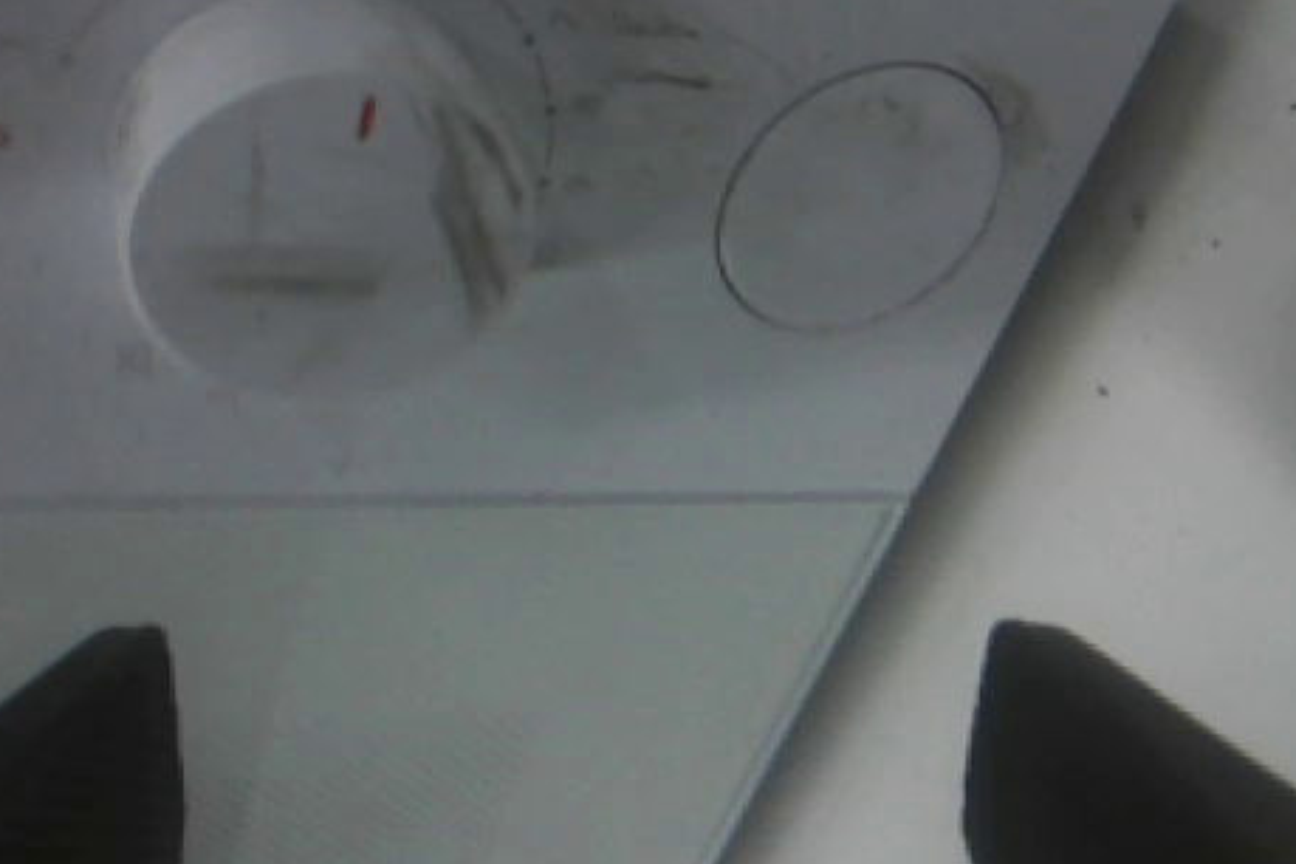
A grasp on the round button at (865, 190) requires a jaw opening of about 0.034 m.
